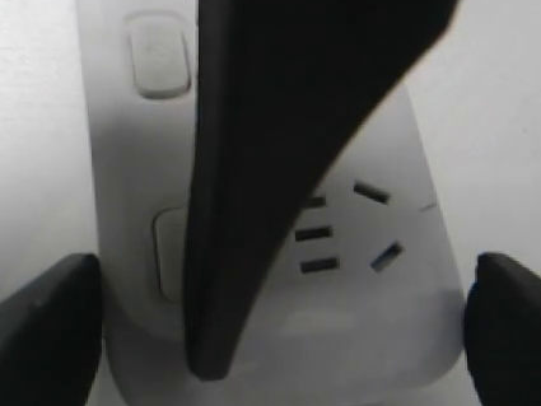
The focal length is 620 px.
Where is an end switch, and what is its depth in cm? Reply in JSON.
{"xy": [167, 256], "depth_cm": 11.6}
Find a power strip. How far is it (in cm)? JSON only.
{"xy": [387, 316], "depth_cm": 11.7}
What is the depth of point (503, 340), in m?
0.09
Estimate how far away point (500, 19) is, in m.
0.19
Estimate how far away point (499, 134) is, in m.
0.18
